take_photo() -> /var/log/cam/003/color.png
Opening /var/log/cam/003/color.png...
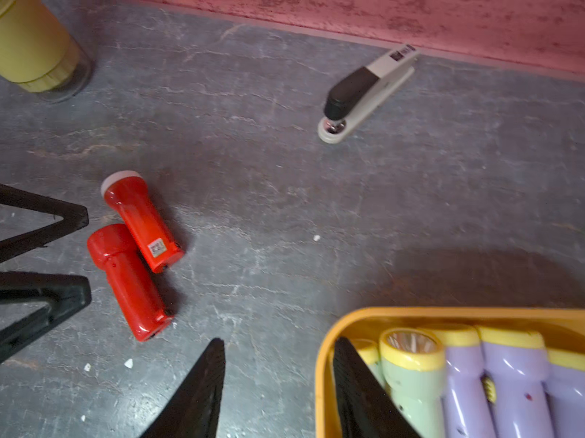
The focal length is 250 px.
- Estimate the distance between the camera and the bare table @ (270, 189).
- 30.6 centimeters
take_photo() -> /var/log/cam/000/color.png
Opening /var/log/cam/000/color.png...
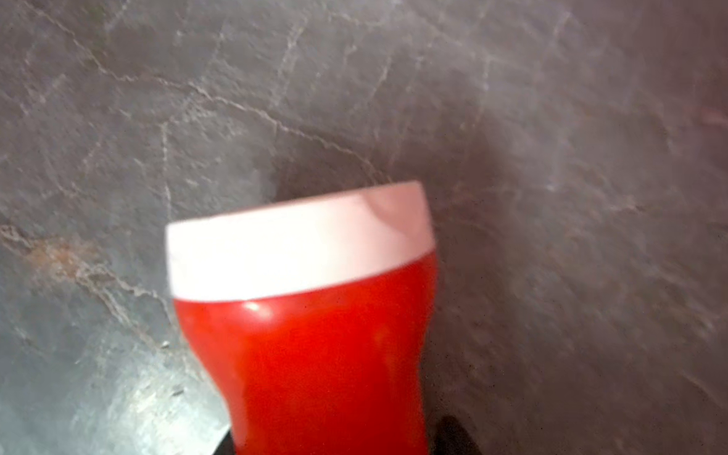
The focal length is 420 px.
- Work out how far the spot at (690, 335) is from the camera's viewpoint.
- 10.0 centimeters
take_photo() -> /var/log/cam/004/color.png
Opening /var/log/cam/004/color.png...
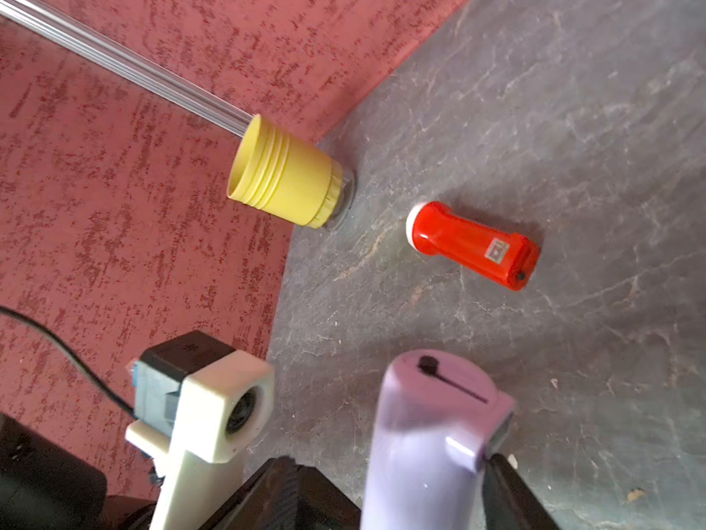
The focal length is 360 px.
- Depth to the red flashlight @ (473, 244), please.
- 27.6 centimeters
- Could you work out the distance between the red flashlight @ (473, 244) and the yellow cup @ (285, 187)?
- 29.7 centimeters
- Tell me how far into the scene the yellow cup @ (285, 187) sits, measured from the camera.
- 49.5 centimeters
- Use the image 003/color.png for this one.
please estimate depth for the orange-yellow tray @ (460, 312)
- 19.8 centimeters
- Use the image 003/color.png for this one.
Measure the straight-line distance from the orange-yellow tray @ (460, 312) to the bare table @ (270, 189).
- 21.4 centimeters
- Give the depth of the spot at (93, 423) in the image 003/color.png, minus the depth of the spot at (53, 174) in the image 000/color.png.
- 13.4 centimeters
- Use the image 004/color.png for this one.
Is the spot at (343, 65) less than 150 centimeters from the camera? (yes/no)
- yes
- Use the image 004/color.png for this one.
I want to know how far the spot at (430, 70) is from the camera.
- 46.4 centimeters
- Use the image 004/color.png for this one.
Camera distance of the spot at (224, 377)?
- 14.2 centimeters
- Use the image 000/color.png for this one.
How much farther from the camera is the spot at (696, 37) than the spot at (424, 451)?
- 2.3 centimeters
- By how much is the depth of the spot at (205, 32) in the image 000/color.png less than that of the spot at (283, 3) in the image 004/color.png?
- 42.4 centimeters
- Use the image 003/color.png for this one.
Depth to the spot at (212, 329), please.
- 26.3 centimeters
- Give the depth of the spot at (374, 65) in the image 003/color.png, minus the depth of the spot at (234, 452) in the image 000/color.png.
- 21.2 centimeters
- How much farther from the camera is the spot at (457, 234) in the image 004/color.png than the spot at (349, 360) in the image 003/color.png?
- 20.6 centimeters
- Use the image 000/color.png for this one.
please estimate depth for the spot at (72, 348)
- 10.7 centimeters
